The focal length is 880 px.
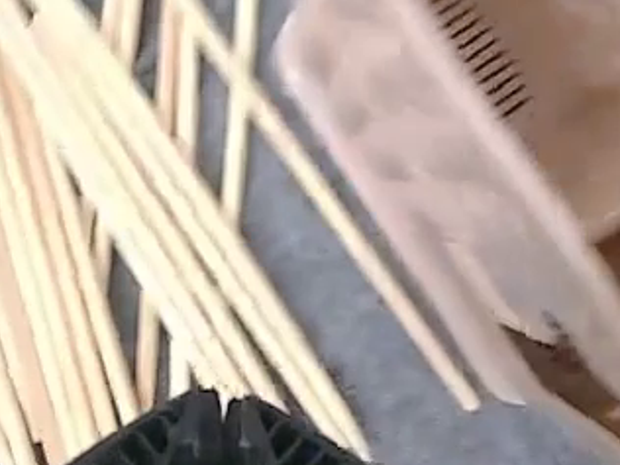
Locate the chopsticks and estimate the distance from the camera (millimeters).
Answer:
(40, 157), 261 millimeters

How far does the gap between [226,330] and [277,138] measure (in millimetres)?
60

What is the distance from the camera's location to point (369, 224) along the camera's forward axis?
0.896 feet

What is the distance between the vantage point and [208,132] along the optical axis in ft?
0.885

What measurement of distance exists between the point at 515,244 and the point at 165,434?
6.2 centimetres

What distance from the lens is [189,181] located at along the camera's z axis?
0.265 metres

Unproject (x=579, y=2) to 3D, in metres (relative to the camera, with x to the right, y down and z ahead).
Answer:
(0.069, -0.059, 0.233)

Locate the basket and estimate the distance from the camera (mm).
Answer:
(569,79), 260 mm

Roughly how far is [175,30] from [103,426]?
0.120 metres

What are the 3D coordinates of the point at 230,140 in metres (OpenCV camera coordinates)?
(-0.024, -0.028, 0.267)

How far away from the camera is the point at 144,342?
0.264m

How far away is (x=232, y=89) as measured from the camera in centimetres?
26.8

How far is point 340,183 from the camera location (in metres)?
0.272

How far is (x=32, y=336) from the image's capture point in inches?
10.25

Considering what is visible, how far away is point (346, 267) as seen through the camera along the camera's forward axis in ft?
0.897

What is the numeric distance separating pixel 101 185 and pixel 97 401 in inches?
2.54
